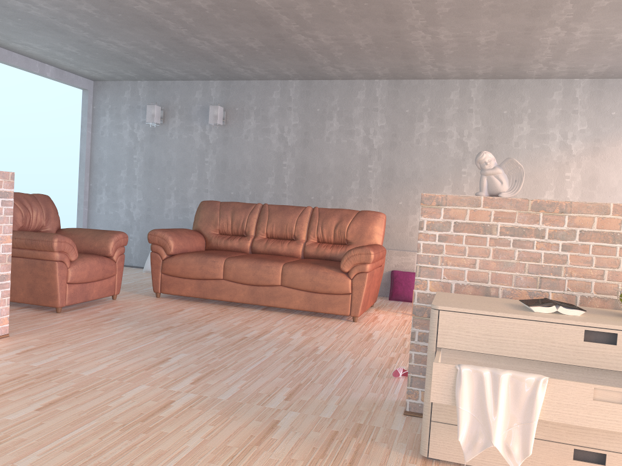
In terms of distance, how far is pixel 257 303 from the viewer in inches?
190

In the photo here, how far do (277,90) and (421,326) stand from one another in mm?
4665

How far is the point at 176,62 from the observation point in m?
5.99

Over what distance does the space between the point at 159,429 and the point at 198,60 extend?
4578 millimetres

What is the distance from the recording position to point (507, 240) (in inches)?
94.9

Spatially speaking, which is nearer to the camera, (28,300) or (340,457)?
(340,457)

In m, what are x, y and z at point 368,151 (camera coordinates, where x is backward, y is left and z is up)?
(-6.26, -0.67, 0.94)

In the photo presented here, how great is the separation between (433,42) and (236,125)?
9.30 feet

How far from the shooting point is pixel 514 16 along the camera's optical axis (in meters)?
4.00

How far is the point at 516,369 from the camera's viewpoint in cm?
212

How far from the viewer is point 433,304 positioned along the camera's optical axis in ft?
6.85

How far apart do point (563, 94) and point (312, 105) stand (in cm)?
274

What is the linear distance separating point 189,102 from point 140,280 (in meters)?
2.38

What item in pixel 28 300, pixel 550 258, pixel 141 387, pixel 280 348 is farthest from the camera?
pixel 28 300

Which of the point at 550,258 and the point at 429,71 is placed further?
the point at 429,71

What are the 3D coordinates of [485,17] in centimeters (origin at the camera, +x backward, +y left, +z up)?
(-406, -132, 163)

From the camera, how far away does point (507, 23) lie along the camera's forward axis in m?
4.16

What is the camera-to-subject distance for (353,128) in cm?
630

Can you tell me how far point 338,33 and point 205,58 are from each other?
1.77 meters

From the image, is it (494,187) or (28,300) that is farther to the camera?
(28,300)

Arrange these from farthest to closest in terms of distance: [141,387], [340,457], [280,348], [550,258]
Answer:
1. [280,348]
2. [141,387]
3. [550,258]
4. [340,457]

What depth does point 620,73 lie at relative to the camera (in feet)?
17.5

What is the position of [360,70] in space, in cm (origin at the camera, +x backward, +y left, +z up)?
(-585, -54, 176)
